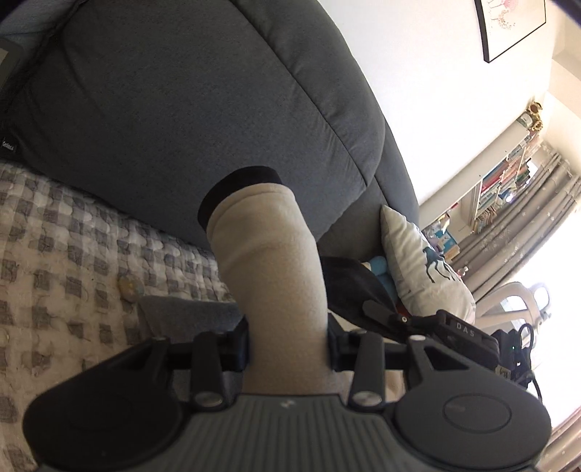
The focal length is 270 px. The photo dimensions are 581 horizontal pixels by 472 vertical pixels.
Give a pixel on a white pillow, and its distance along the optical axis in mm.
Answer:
(425, 275), 603 mm

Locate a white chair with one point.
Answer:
(523, 297)

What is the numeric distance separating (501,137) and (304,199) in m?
1.585

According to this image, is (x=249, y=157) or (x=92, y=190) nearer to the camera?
(x=92, y=190)

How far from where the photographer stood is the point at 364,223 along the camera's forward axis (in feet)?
2.104

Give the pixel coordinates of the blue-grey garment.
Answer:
[189, 316]

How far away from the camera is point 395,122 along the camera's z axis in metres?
0.765

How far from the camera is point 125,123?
0.668 ft

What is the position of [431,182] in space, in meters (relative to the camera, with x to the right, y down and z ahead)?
(0.738, -0.370, 1.204)

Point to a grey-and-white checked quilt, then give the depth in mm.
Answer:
(54,261), 168 mm

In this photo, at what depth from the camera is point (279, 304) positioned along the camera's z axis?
11.8 cm

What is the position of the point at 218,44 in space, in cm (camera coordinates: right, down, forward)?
(-7.4, -22.7, 21.9)

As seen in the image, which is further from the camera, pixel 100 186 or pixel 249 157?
pixel 249 157

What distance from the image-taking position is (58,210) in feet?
0.635

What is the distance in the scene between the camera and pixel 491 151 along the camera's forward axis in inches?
45.88

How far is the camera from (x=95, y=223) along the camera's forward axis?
236 mm

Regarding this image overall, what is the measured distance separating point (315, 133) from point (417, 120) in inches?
26.55

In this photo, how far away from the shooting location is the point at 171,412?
0.053 meters

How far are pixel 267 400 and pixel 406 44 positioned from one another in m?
0.853

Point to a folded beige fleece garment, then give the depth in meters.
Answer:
(275,290), 0.121 meters

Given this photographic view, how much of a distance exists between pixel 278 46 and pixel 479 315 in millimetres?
1198

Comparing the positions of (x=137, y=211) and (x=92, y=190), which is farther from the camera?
(x=137, y=211)
